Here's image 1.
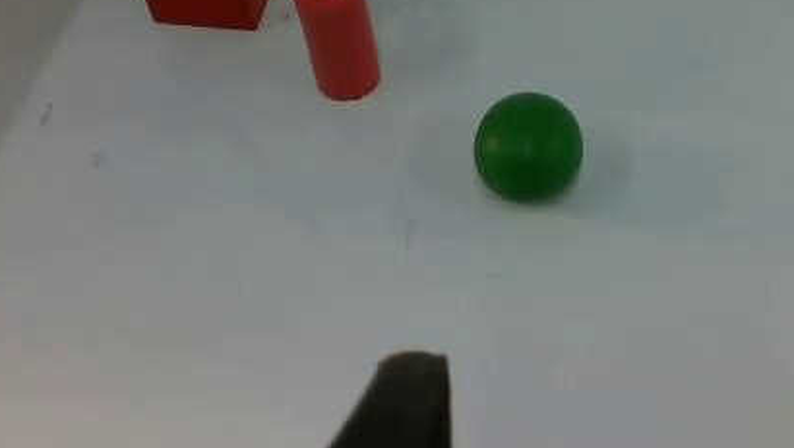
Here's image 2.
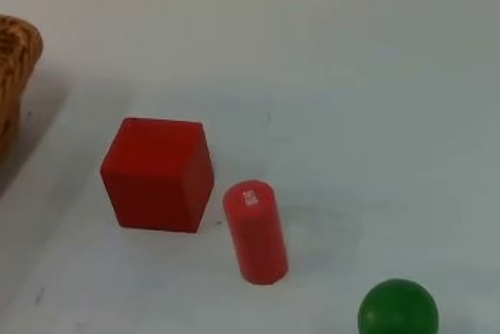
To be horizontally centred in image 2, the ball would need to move left.
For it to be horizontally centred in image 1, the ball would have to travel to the left.
